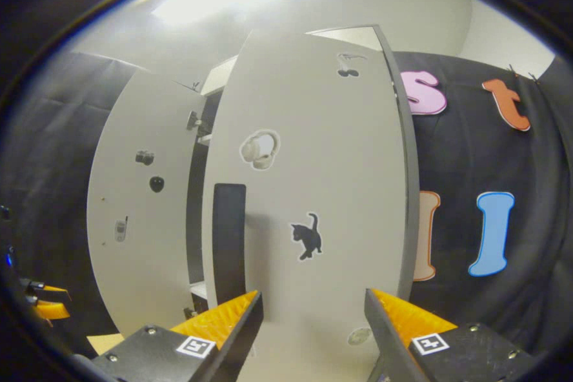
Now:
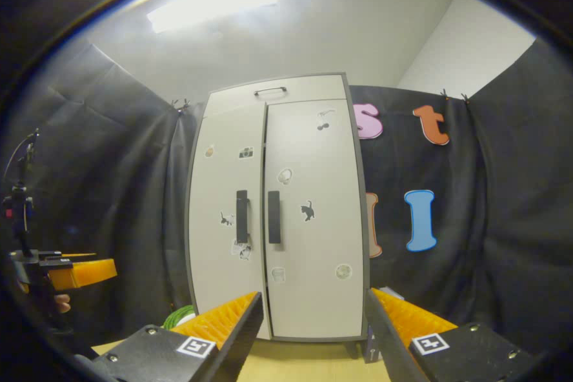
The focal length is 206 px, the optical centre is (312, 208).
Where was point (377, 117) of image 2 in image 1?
[437, 88]
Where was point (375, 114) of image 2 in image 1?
[434, 84]
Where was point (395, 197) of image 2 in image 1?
[463, 199]
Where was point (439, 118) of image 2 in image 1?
[514, 96]
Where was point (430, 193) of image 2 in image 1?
[509, 197]
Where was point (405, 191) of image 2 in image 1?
[478, 192]
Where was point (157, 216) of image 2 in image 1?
hidden
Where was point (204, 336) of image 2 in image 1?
on the gripper
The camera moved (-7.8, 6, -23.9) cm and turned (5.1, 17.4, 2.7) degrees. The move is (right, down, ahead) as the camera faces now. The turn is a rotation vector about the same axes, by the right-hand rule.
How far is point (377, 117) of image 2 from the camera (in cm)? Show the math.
Match in image 1: (437, 88)
Lens distortion: too large to triangulate
Estimated depth ≈ 89.0 cm
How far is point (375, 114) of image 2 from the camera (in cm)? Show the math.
Match in image 1: (434, 84)
Lens distortion: too large to triangulate
Estimated depth ≈ 89.2 cm
